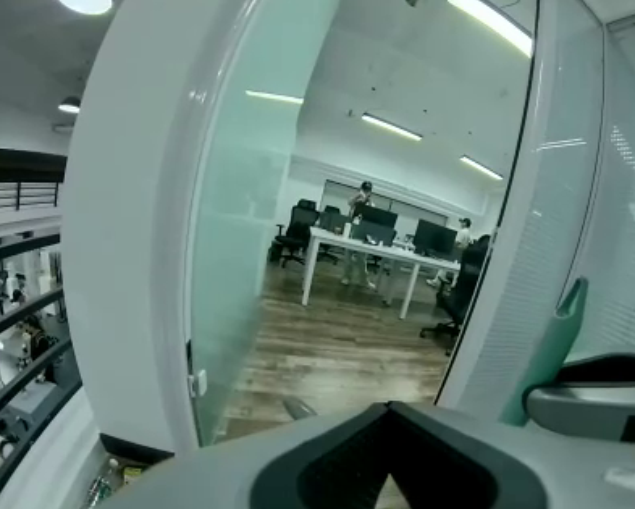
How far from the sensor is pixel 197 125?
0.546 meters

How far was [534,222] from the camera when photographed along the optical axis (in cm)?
62.2

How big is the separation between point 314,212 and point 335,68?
2.589 meters

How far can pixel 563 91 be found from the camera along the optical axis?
540 millimetres

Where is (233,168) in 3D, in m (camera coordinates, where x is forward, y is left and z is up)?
(0.779, 0.270, 0.271)

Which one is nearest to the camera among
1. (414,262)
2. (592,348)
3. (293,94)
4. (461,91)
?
(592,348)

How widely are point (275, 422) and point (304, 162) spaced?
4.810 meters

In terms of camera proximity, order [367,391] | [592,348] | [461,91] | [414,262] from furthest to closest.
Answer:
[461,91], [414,262], [367,391], [592,348]

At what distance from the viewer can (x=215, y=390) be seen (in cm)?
89.4

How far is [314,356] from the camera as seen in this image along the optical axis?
5.485 ft

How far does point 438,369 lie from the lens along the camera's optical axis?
1.673m

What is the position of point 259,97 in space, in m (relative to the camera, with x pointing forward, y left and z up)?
(0.794, 0.216, 0.532)

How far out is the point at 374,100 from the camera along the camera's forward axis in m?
4.375

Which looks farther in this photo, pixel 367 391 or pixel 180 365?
pixel 367 391

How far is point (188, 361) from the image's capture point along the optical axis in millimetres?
671

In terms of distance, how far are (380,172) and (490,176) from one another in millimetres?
2331

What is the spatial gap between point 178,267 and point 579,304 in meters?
0.711

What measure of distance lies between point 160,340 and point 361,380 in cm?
124.5

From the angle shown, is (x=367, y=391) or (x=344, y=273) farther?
(x=344, y=273)

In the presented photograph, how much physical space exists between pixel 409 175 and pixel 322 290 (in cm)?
305.3

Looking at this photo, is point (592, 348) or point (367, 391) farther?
point (367, 391)

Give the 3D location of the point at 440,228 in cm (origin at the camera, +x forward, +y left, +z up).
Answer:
(294.7, -159.4, 37.8)

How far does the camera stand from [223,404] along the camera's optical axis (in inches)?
39.46
